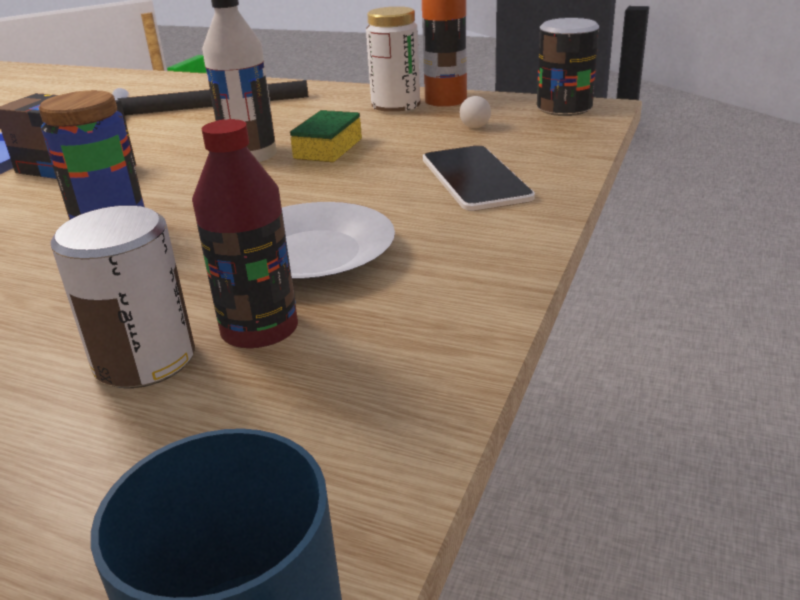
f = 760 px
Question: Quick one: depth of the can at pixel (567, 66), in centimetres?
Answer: Around 95.5 centimetres.

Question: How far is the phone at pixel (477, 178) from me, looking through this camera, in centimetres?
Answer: I'd say 80.4 centimetres.

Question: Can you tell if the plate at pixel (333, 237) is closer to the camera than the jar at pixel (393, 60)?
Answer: Yes.

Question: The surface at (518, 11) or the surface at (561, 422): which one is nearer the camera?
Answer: Closer: the surface at (561, 422)

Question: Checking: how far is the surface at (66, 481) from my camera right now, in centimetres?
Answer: About 45.4 centimetres.

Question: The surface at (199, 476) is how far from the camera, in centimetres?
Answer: That's 34.4 centimetres.

